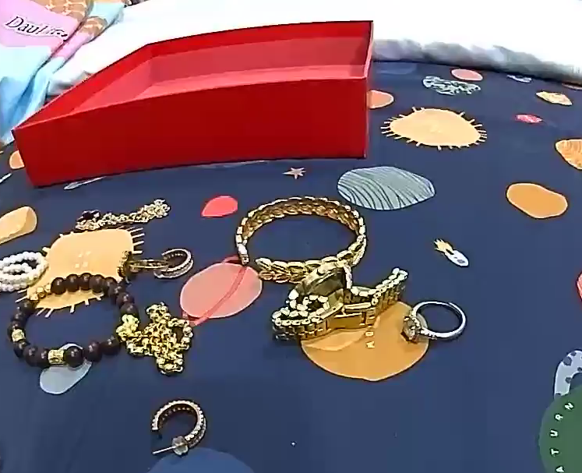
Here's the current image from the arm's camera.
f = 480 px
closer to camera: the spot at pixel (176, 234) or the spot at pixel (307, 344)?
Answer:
the spot at pixel (307, 344)
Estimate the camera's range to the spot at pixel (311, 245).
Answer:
0.216 metres
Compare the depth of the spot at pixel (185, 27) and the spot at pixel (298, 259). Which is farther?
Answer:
the spot at pixel (185, 27)
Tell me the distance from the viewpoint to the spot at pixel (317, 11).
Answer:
0.614 metres
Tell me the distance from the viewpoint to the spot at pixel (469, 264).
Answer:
0.193 metres
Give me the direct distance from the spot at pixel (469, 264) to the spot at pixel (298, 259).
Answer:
0.073 metres
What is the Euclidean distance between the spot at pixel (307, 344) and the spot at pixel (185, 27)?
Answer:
0.565 metres
